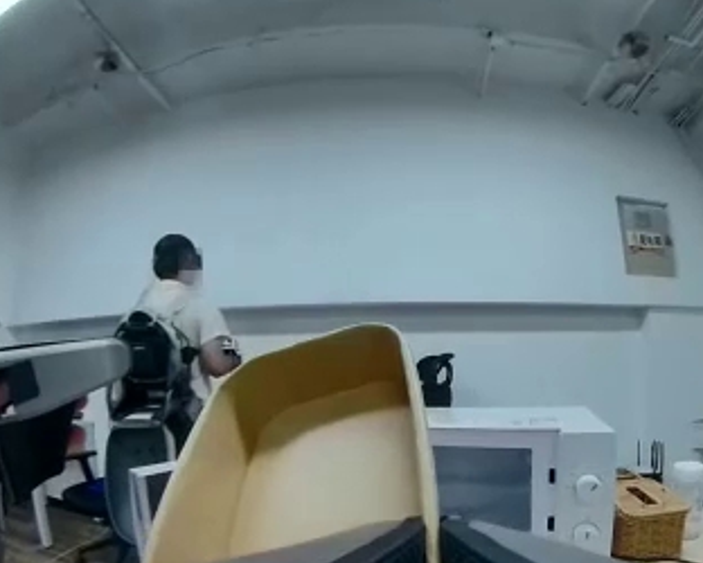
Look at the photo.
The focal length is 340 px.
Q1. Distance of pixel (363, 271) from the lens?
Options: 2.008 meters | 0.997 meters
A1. 2.008 meters

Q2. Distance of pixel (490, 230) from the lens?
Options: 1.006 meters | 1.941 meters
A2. 1.941 meters

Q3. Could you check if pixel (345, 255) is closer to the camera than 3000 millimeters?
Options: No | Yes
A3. Yes

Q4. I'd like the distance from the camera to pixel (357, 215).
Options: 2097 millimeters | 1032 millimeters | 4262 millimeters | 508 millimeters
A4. 2097 millimeters

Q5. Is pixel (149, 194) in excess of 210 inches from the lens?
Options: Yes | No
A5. No

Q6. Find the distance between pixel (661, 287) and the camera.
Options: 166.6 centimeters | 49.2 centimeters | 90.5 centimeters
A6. 166.6 centimeters

